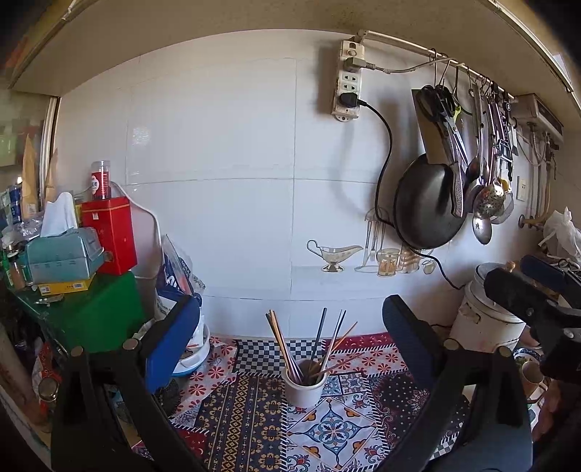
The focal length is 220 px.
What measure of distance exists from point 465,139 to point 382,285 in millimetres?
479

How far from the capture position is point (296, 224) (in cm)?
49.7

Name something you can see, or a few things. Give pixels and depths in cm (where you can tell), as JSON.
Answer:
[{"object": "patterned cloth", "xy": [326, 432]}, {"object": "green box", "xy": [90, 312]}, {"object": "white cup", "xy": [302, 387], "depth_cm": 36.2}]

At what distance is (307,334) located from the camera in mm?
576

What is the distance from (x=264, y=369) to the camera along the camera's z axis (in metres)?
0.505

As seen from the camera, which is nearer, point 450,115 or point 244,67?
point 450,115

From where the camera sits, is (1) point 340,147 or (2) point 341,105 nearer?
(2) point 341,105

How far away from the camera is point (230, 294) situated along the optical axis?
0.540 m

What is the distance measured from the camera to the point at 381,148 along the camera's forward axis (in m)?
0.453

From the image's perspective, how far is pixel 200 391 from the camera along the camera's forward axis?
0.374 meters

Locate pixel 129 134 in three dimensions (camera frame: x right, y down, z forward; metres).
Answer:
(-0.420, -0.257, 0.425)

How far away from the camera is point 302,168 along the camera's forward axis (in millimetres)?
464

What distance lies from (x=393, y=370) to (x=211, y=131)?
29.62 inches

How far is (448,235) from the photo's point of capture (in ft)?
1.486

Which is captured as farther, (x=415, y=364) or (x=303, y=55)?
(x=303, y=55)

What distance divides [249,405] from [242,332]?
0.222 meters

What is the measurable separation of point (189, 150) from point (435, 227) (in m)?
0.589

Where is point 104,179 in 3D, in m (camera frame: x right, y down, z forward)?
(-0.472, -0.137, 0.404)
